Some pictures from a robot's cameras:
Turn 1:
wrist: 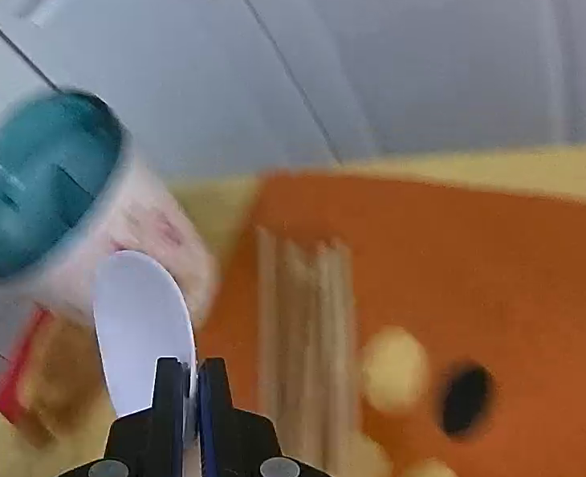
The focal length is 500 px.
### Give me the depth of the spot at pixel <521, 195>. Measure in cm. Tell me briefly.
Maybe 26.1cm.

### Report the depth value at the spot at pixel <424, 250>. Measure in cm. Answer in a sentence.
It's roughly 27.0cm from the lens.

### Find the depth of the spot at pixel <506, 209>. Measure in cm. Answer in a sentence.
I'd say 26.1cm.

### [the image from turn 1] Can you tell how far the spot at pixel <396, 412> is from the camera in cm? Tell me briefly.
Around 22.5cm.

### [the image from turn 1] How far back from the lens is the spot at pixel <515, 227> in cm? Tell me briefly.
25.2cm.

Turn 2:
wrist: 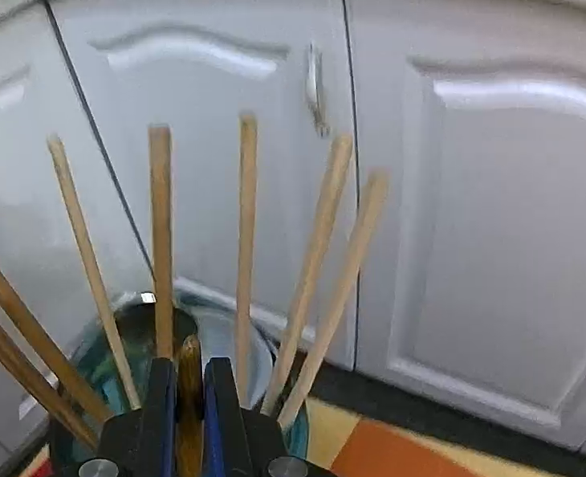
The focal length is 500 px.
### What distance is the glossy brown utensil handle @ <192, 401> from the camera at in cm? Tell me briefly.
12.0cm from the camera.

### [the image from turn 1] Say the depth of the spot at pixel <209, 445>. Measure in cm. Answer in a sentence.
I'd say 8.9cm.

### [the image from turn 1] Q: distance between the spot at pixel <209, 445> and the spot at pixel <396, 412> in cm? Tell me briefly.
About 15.8cm apart.

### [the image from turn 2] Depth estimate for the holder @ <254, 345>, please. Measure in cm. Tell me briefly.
22.3cm from the camera.

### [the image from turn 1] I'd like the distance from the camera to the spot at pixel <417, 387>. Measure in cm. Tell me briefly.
Around 22.9cm.

